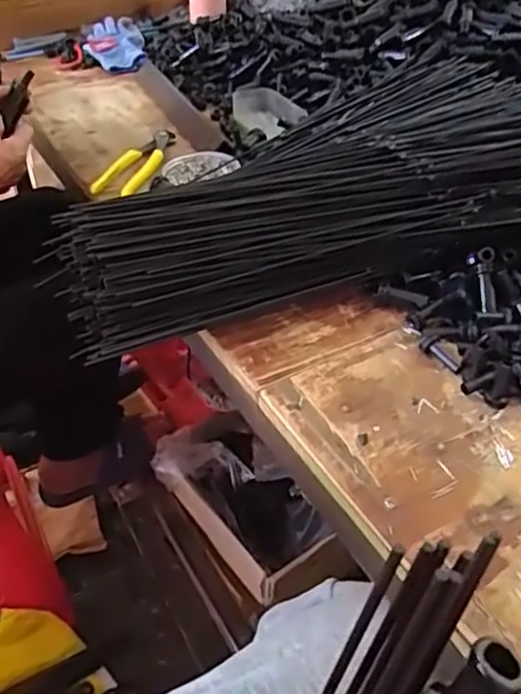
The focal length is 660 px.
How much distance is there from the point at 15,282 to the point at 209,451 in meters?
0.445

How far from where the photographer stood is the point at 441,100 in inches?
28.03

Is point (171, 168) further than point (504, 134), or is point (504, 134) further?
point (171, 168)

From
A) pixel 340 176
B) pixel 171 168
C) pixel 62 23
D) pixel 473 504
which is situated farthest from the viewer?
pixel 62 23

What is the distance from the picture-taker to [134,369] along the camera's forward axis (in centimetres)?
124.2

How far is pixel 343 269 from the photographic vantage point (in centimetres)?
57.6

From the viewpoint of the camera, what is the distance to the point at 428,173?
0.593m

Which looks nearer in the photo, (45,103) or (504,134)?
(504,134)

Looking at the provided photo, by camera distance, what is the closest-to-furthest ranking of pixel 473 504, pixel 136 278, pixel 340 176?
pixel 473 504, pixel 136 278, pixel 340 176

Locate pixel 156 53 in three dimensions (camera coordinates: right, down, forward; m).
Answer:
(-0.167, -0.472, 1.027)

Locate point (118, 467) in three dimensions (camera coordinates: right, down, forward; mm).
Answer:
(-236, 200, 1102)

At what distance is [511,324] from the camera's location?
1.771ft

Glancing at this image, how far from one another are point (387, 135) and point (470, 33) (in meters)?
0.327

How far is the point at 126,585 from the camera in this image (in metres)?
1.236

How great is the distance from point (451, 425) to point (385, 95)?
0.430 metres

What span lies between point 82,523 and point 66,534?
38 mm

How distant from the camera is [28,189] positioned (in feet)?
3.365

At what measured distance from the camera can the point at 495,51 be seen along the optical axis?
82.0 centimetres

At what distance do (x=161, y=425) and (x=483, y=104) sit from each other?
2.497 feet

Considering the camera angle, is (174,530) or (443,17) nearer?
(443,17)

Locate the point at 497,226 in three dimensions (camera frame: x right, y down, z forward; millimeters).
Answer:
(212, -108, 586)

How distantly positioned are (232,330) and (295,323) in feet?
0.184

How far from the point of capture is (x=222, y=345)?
1.835 ft
